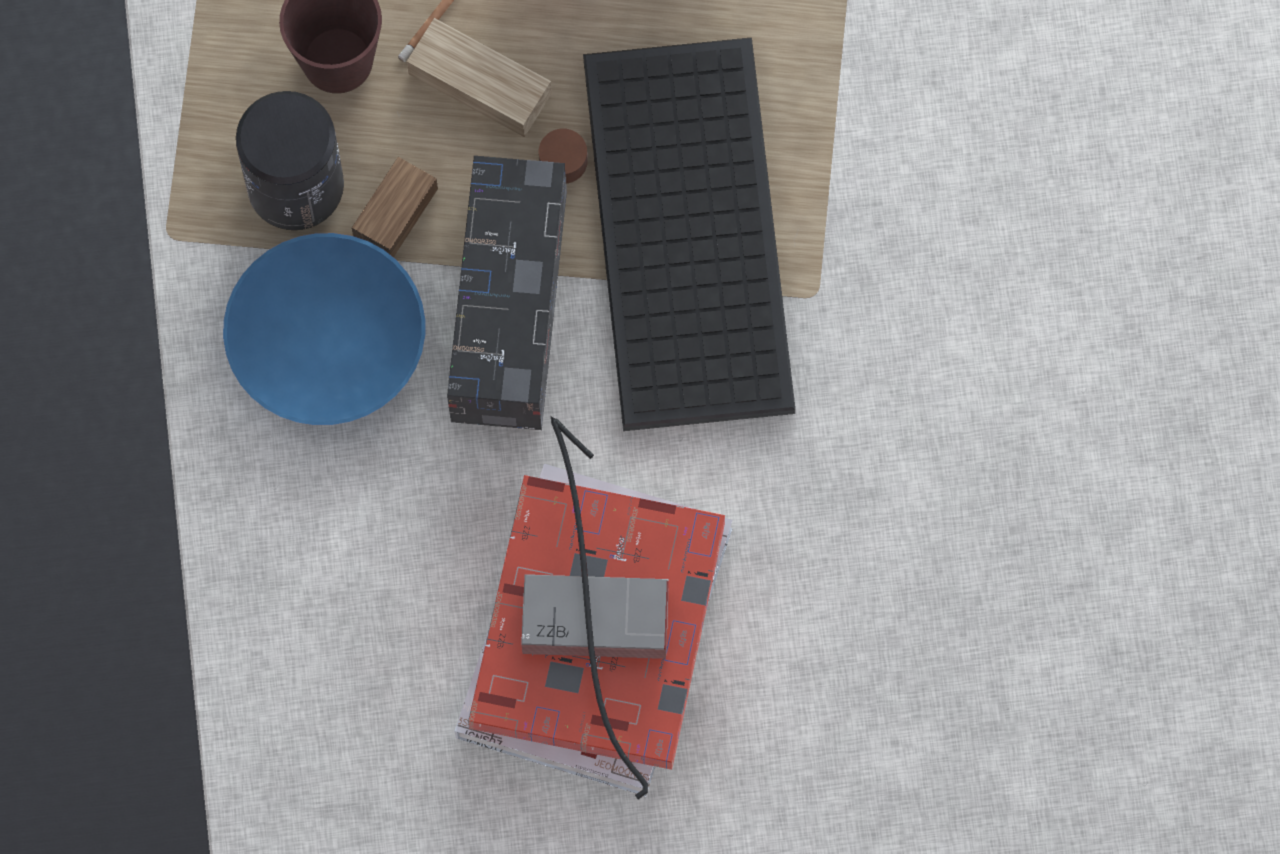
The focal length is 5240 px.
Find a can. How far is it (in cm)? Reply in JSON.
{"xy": [290, 160], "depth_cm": 388.2}
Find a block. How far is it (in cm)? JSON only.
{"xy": [395, 206], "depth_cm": 396.2}
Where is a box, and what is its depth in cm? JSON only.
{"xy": [565, 682], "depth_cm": 382.8}
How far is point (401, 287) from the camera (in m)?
3.945
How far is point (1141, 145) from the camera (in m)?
3.997
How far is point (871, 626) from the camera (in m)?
3.886
